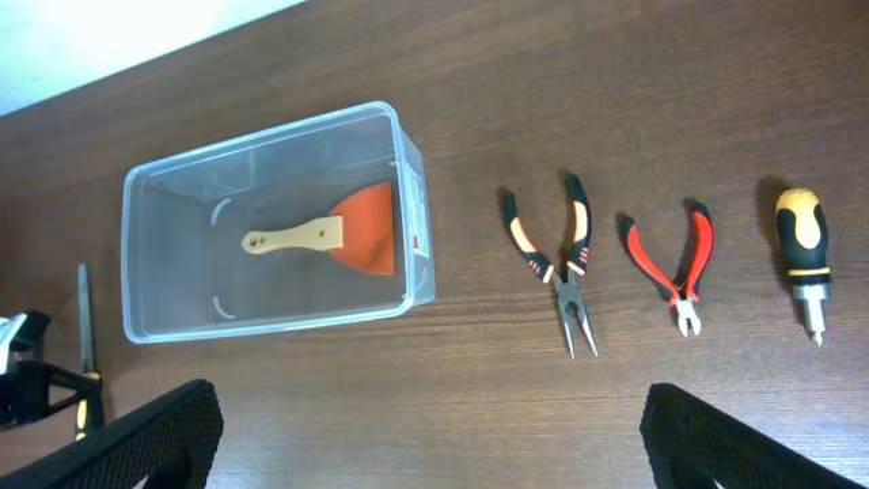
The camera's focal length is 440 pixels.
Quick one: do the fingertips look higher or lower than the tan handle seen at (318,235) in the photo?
The fingertips are lower in the photo.
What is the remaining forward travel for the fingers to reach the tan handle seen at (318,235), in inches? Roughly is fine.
Roughly 14 inches ahead of the tips.
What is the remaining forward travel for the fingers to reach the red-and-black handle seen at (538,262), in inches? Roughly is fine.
Roughly 11 inches ahead of the tips.
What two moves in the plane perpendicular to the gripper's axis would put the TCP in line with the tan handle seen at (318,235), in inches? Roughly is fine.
The in-plane displacement from the gripper axis to the tan handle seen at (318,235) amounts to 5 inches to the left and 5 inches down.
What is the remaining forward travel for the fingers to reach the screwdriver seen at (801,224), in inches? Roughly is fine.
Roughly 9 inches ahead of the tips.
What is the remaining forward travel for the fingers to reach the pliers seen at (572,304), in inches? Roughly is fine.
Roughly 11 inches ahead of the tips.
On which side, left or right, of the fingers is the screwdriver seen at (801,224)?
Right.
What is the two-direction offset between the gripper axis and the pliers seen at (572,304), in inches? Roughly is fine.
The alignment correction needed for the pliers seen at (572,304) in gripper coordinates is 5 inches to the right and 6 inches down.
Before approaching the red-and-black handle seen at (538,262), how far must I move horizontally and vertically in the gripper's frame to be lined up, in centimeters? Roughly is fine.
Go 10 centimeters to the right and 11 centimeters down.
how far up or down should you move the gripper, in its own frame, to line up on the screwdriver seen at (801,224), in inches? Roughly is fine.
The up/down offset of the screwdriver seen at (801,224) from the tool axis, in the gripper's own frame, is 2 inches down.
